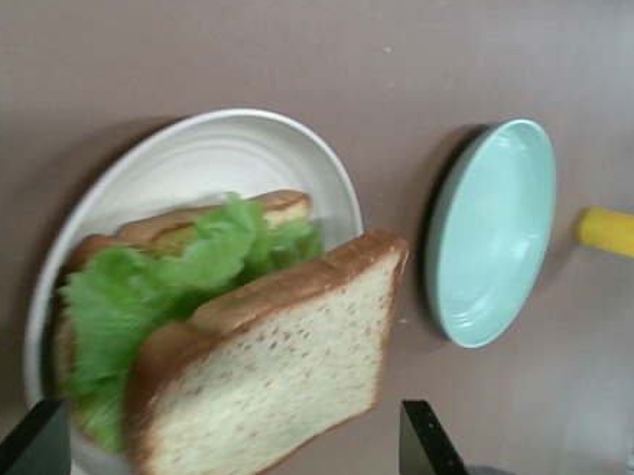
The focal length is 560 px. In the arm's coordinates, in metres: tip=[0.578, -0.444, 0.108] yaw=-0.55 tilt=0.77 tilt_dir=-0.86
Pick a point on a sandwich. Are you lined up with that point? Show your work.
Sandwich: pixel (217, 341)
Spot straight below the gripper: (102, 310)
Offset right in the image ≈ 0.030 m
Offset up in the image ≈ -0.011 m
Image right, in the arm's axes = (cos(yaw), sin(yaw)) = (cos(-0.55), sin(-0.55)) = (0.853, -0.523)
Image up, in the arm's axes = (-sin(yaw), cos(yaw)) = (0.523, 0.853)
Move = offset right × image right + offset up × image up = 0.030 × (0.853, -0.523) + (-0.011) × (0.523, 0.853) = (0.020, -0.025) m
Target = tip + move = (0.578, -0.444) + (0.020, -0.025) = (0.598, -0.469) m
Distance to move = √(0.020² + (-0.025)²) = 0.032 m
Lined up (within 0.02 m)? 0.032 ≥ 0.02, so no
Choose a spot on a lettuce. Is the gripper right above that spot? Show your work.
Lettuce: pixel (127, 293)
Spot straight below the gripper: (102, 310)
Offset right in the image ≈ 0.012 m
Offset up in the image ≈ 0.004 m
Image right, in the arm's axes = (cos(yaw), sin(yaw)) = (cos(-0.55), sin(-0.55)) = (0.853, -0.523)
Image up, in the arm's axes = (-sin(yaw), cos(yaw)) = (0.523, 0.853)
Move = offset right × image right + offset up × image up = 0.012 × (0.853, -0.523) + 0.004 × (0.523, 0.853) = (0.012, -0.003) m
Target = tip + move = (0.578, -0.444) + (0.012, -0.003) = (0.590, -0.447) m
Distance to move = √(0.012² + (-0.003)²) = 0.012 m
Lined up (within 0.02 m)? 0.012 < 0.02, so yes
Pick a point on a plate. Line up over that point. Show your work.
Plate: pixel (496, 199)
Spot straight below the gripper: (102, 310)
Offset right in the image ≈ 0.383 m
Offset up in the image ≈ -0.045 m (as if seen from straight overhead; perspective puts the point's pixel above the landing spot)
Image right, in the arm's axes = (cos(yaw), sin(yaw)) = (cos(-0.55), sin(-0.55)) = (0.853, -0.523)
Image up, in the arm's axes = (-sin(yaw), cos(yaw)) = (0.523, 0.853)
Move = offset right × image right + offset up × image up = 0.383 × (0.853, -0.523) + (-0.045) × (0.523, 0.853) = (0.303, -0.239) m
Target = tip + move = (0.578, -0.444) + (0.303, -0.239) = (0.881, -0.683) m
Distance to move = √(0.303² + (-0.239)²) = 0.386 m
Lined up before the move (within 0.02 m)? 0.386 ≥ 0.02, so no
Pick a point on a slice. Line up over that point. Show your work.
Slice: pixel (275, 363)
Spot straight below the gripper: (102, 310)
Offset right in the image ≈ 0.060 m
Offset up in the image ≈ -0.035 m
Image right, in the arm's axes = (cos(yaw), sin(yaw)) = (cos(-0.55), sin(-0.55)) = (0.853, -0.523)
Image up, in the arm's axes = (-sin(yaw), cos(yaw)) = (0.523, 0.853)
Move = offset right × image right + offset up × image up = 0.060 × (0.853, -0.523) + (-0.035) × (0.523, 0.853) = (0.033, -0.061) m
Target = tip + move = (0.578, -0.444) + (0.033, -0.061) = (0.611, -0.505) m
Distance to move = √(0.033² + (-0.061)²) = 0.069 m
Lined up before the move (within 0.02 m)? 0.069 ≥ 0.02, so no
